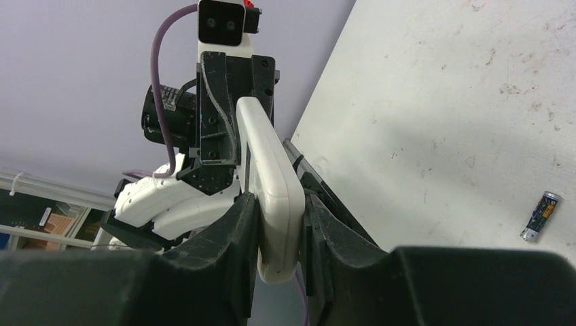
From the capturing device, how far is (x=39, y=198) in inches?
31.38

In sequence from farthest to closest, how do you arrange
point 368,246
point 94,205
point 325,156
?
1. point 94,205
2. point 325,156
3. point 368,246

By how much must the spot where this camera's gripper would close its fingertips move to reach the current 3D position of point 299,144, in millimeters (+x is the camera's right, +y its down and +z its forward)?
(35, -62, 561)

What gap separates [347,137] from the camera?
1.740 ft

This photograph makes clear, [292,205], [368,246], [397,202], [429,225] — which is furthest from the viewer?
[397,202]

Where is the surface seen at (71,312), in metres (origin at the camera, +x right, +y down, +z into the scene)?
(-0.021, 0.015, 0.029)

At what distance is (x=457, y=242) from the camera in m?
0.291

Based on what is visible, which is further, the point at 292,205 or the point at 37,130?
the point at 37,130

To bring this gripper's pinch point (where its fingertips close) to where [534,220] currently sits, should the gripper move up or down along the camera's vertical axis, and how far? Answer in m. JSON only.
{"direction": "down", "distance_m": 0.028}

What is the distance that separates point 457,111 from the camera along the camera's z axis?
1.114 feet

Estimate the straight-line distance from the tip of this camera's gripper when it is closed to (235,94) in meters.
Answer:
0.133

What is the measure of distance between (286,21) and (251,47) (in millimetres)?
431

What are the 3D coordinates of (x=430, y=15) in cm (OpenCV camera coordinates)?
(21.3, -21.7, 43.1)

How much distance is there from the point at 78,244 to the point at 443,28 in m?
2.863

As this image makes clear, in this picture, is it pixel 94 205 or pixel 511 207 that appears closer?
pixel 511 207

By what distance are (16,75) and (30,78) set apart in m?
0.023

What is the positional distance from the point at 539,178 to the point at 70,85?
766 mm

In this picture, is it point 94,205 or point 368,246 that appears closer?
point 368,246

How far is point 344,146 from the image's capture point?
20.91 inches

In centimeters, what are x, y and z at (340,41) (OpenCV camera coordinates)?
(12.7, -27.9, 67.9)

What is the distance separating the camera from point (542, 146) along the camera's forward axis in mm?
251

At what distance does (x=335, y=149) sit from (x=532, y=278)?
53.0 centimetres

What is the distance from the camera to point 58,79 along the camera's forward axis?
1.937 ft

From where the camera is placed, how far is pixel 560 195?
0.752ft

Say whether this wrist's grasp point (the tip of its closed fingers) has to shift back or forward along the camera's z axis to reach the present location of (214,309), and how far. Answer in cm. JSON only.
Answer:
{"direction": "back", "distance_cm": 9.1}

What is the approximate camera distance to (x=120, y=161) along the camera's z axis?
681mm

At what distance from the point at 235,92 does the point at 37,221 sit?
901 millimetres
